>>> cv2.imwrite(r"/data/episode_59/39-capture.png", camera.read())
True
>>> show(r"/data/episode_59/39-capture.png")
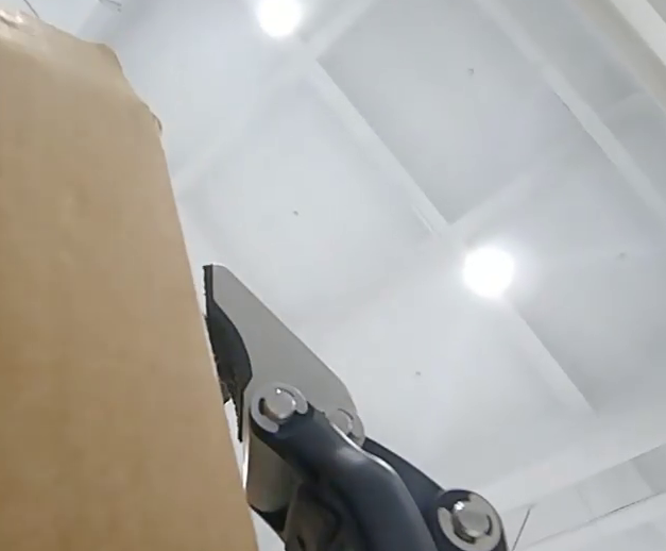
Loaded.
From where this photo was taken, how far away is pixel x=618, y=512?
That's 595 cm.
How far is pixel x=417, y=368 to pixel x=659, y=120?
Just about 370 cm.
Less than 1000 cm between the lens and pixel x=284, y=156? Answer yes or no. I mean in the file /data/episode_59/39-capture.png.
Yes
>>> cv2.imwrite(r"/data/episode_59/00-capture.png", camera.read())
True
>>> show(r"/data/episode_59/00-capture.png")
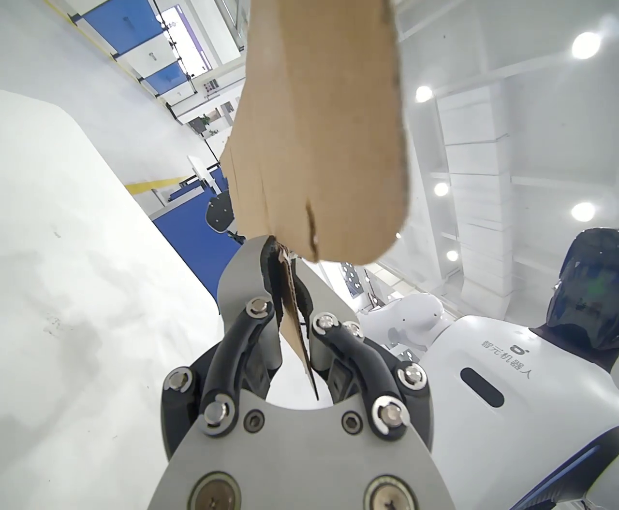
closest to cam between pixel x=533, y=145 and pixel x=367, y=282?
Pixel x=533, y=145.
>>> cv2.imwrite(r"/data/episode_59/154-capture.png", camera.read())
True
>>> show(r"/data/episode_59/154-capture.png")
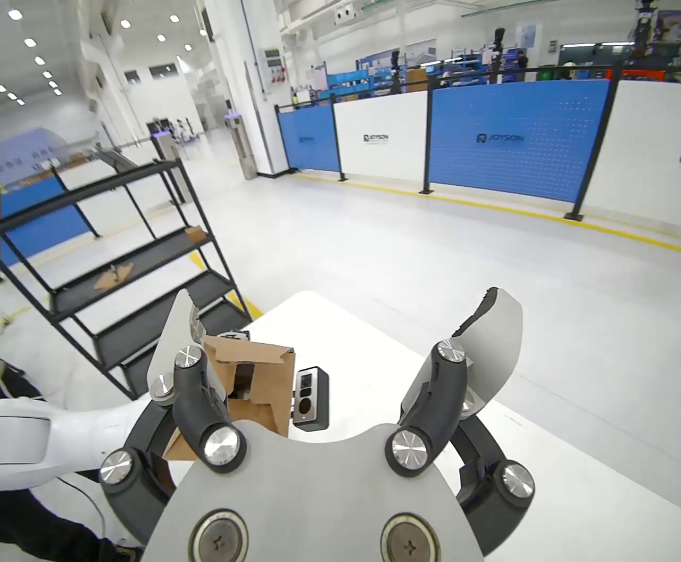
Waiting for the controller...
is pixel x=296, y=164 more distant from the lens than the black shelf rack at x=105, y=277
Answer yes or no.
Yes
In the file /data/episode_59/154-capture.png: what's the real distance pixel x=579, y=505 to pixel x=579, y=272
About 191 cm apart.
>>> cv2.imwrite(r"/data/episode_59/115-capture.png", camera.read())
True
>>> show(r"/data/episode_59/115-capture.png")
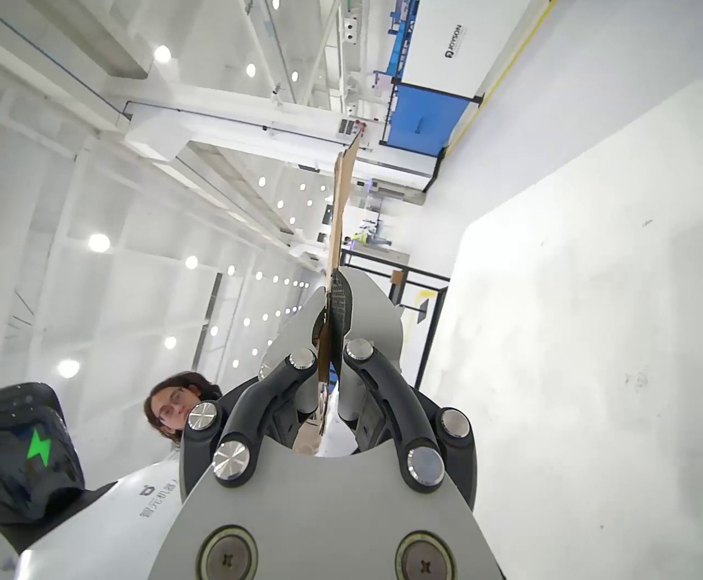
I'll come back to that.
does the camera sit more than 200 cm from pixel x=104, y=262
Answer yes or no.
Yes
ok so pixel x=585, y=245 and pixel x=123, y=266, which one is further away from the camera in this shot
The farther one is pixel x=123, y=266.
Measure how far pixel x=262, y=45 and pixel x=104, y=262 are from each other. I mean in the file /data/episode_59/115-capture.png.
Straight line: 411 cm.
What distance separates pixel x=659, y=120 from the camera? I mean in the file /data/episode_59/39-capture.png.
It's 568 cm away.
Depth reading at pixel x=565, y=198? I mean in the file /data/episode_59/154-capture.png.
Roughly 216 cm from the viewpoint.
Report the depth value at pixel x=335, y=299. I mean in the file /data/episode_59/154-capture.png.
The camera is 182 cm from pixel x=335, y=299.
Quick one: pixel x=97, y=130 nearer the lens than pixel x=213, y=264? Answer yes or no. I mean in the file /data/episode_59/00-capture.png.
No
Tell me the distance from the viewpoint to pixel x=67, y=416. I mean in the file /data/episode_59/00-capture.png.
Close to 20 cm.
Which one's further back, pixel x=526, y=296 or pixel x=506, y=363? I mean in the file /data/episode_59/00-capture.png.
Pixel x=526, y=296 is further.
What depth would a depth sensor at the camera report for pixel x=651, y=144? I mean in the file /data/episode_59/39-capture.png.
572 cm, roughly.
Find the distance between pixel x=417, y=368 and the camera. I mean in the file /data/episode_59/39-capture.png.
Depth: 683 cm.
